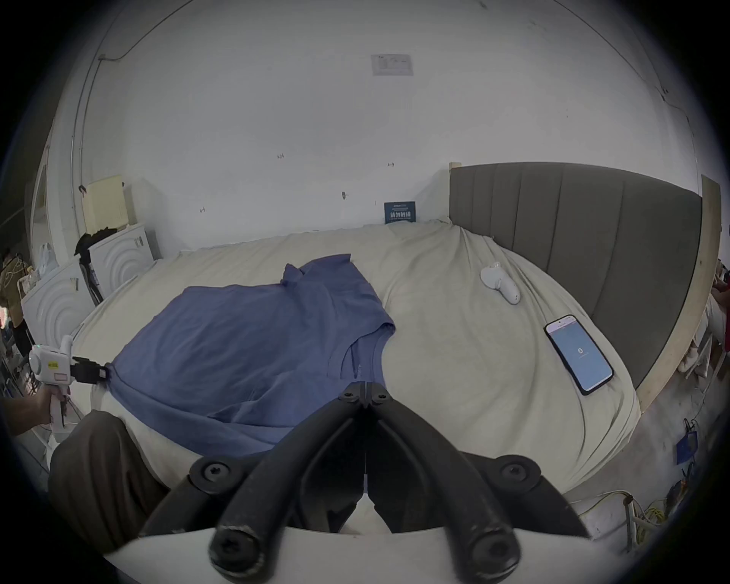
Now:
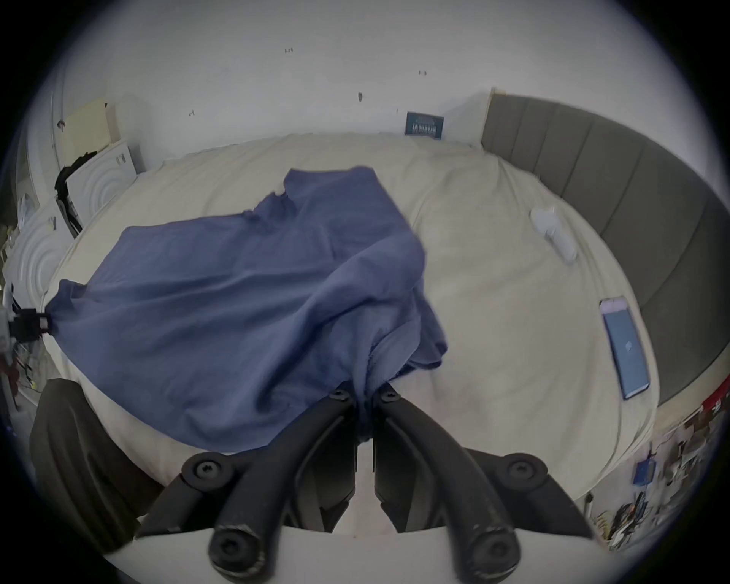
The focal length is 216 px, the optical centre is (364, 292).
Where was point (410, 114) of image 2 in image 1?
[386, 204]
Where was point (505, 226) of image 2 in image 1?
[457, 290]
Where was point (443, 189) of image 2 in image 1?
[409, 273]
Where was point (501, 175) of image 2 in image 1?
[460, 245]
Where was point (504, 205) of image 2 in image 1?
[459, 273]
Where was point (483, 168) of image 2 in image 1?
[445, 244]
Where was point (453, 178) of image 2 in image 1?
[418, 261]
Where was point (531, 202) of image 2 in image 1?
[484, 262]
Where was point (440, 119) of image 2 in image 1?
[412, 203]
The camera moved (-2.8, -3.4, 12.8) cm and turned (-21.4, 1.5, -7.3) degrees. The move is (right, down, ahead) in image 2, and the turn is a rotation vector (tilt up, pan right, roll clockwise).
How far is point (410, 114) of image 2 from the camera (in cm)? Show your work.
Same point in image 1: (386, 204)
Lens distortion: too large to triangulate
Depth by eye ≈ 78.5 cm
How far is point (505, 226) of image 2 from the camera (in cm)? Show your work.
Same point in image 1: (457, 290)
Lens distortion: too large to triangulate
Depth by eye ≈ 29.1 cm
